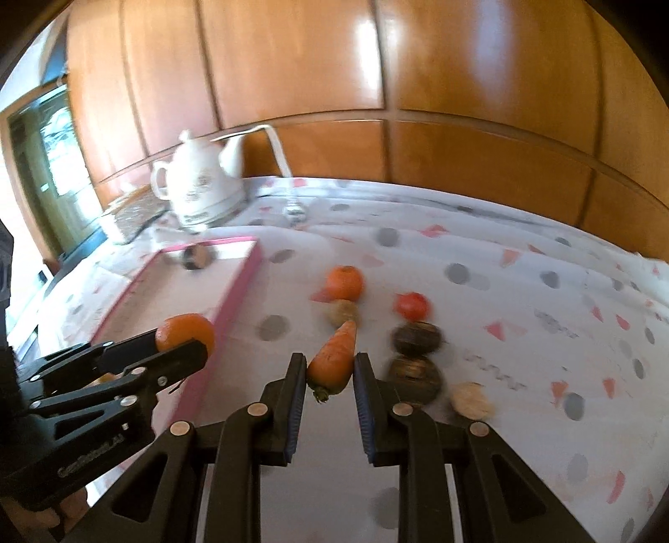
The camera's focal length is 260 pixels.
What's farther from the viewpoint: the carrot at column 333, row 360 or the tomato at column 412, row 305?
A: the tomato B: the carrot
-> A
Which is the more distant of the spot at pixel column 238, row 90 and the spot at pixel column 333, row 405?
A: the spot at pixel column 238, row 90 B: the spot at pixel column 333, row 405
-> A
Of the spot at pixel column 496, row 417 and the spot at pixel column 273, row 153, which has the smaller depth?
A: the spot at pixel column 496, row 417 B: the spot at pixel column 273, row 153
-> A
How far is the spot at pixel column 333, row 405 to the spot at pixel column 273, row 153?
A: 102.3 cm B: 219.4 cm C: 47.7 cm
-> C
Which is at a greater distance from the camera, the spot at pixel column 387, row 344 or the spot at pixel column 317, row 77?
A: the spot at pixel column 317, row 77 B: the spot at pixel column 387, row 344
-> A
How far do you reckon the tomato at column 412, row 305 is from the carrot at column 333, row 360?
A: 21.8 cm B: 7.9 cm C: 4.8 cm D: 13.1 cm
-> D
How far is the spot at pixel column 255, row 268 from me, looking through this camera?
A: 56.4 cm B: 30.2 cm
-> B
